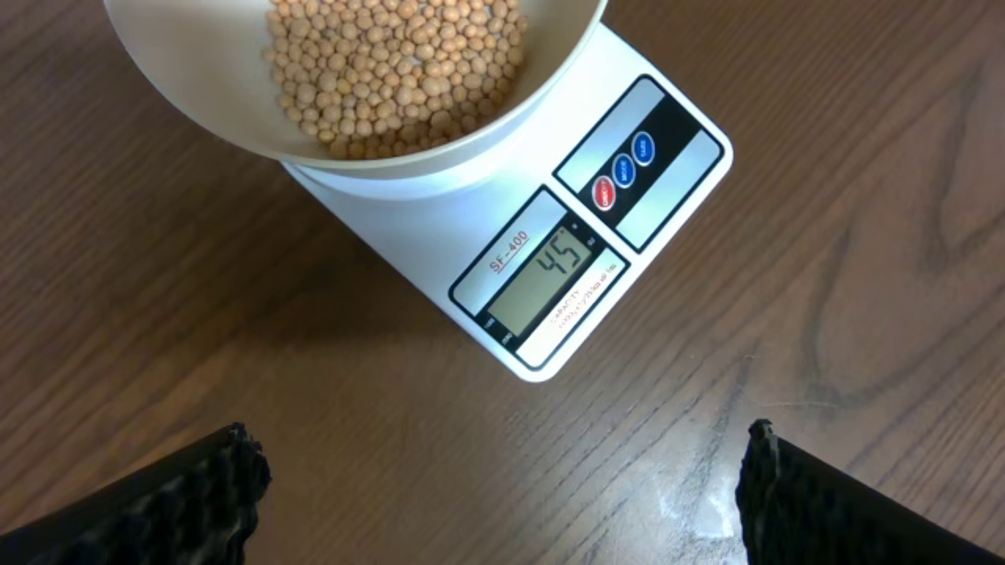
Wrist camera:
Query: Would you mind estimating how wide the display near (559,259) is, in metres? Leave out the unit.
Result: 0.020
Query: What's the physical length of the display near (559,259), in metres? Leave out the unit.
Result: 0.052
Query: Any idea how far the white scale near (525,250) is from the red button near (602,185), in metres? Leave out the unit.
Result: 0.048
